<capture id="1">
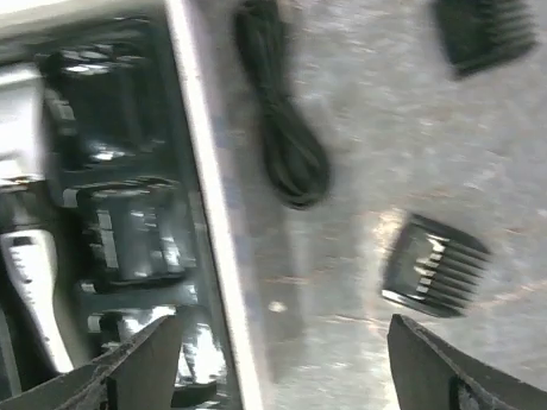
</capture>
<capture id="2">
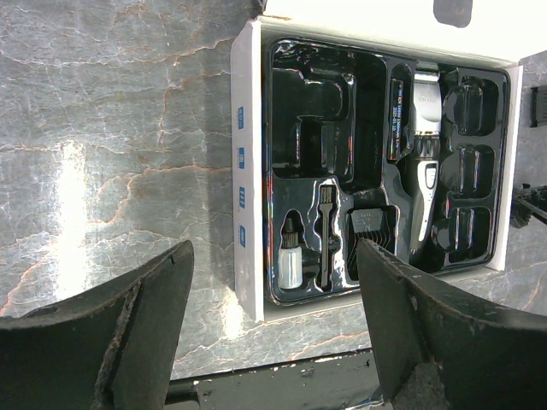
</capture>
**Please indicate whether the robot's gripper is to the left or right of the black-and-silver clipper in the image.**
left

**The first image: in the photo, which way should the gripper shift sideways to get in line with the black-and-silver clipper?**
left

